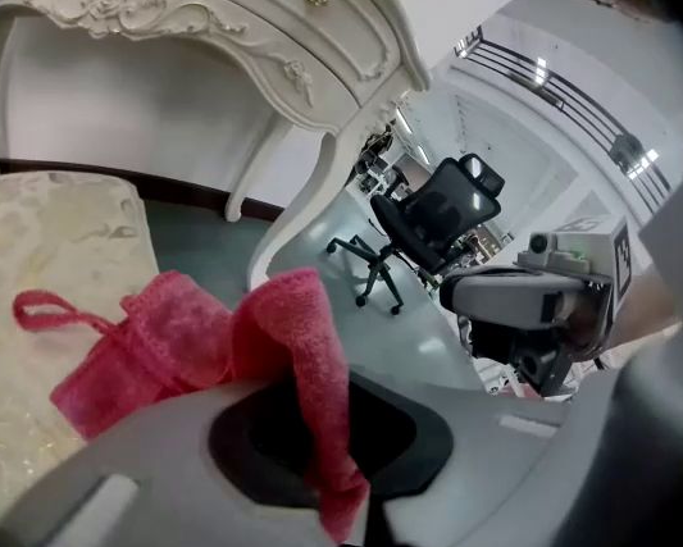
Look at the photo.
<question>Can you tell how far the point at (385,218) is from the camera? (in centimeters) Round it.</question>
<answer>98 centimeters</answer>
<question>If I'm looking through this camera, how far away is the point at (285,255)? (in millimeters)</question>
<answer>920 millimeters</answer>
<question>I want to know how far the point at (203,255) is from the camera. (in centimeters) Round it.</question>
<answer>58 centimeters</answer>
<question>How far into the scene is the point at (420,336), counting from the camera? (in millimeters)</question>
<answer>1402 millimeters</answer>
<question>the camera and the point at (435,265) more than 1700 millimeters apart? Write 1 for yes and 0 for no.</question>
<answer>0</answer>
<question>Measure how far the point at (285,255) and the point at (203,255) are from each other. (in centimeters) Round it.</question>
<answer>40 centimeters</answer>
